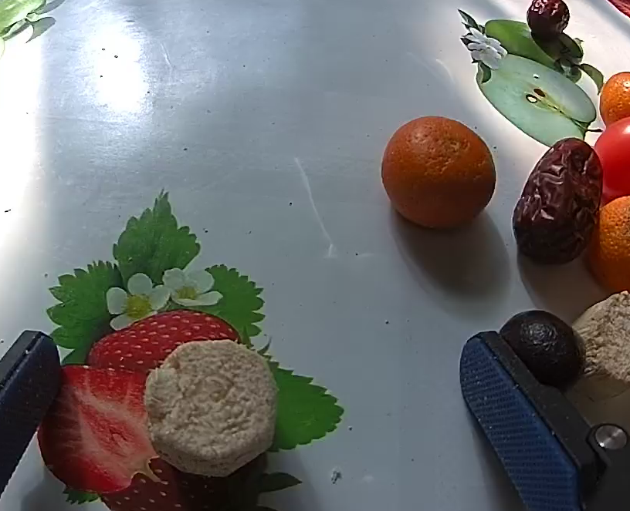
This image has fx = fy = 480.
How far from the camera would you say the spot at (x=481, y=126) is (cm)?
=> 16.0 centimeters, roughly.
Estimate how far from the lens the spot at (x=172, y=509) is. (Unit: cm)
=> I'd say 9.3 centimeters.
From where this photo was taken, how far away is the spot at (x=272, y=243) (cm)?
=> Around 12.9 centimeters.
